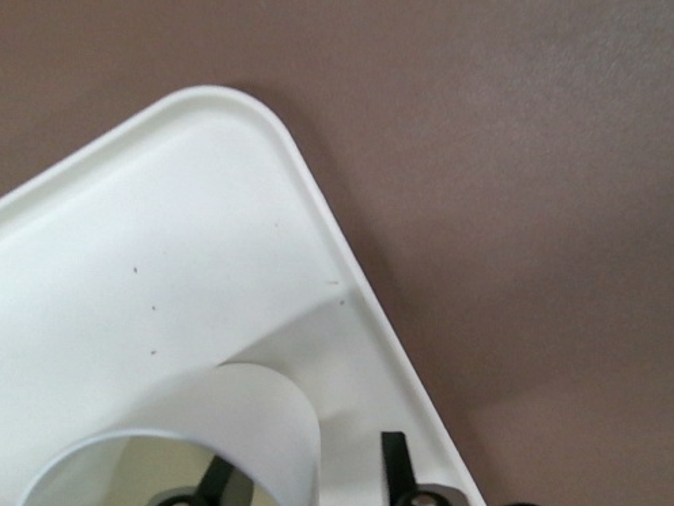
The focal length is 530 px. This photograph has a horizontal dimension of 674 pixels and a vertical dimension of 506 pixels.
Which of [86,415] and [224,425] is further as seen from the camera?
[86,415]

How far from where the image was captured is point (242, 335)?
20.2 centimetres

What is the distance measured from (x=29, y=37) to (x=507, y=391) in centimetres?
22.5

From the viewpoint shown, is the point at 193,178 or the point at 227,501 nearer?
the point at 227,501

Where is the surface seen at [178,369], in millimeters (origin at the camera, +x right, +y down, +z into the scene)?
(-62, 46, 207)

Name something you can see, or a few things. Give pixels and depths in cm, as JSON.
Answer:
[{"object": "tray", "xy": [114, 293], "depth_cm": 20.6}]

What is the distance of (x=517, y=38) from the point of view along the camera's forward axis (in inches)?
7.18

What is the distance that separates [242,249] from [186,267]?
0.023m

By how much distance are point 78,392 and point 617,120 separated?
230 mm

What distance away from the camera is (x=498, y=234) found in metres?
0.190

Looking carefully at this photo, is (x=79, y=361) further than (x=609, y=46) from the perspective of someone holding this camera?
Yes

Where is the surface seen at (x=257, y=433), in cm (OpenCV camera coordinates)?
(-2.2, 4.9, 14.3)

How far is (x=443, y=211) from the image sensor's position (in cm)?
19.1

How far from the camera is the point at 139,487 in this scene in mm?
173

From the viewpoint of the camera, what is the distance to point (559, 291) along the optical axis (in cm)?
19.0

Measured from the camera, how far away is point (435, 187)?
0.191 metres

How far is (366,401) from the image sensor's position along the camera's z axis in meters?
0.199

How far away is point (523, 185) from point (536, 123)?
22mm
